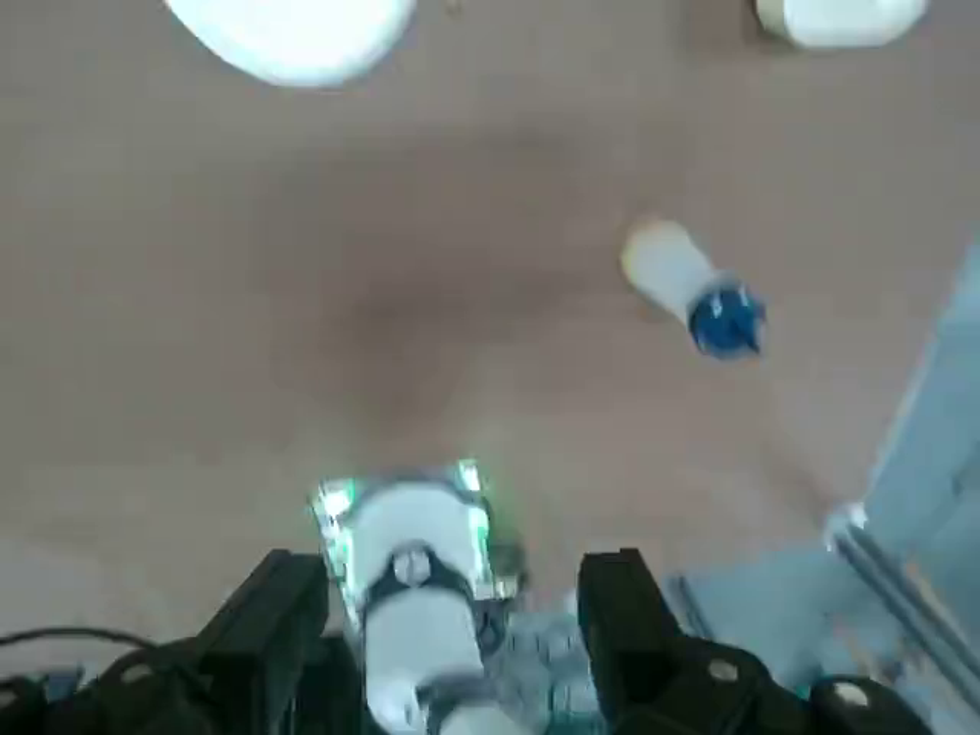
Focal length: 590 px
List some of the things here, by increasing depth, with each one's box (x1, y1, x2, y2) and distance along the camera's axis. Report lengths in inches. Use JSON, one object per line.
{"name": "white plastic container", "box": [167, 0, 415, 87], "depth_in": 17.3}
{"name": "white bottle with blue cap", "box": [622, 217, 766, 360], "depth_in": 21.3}

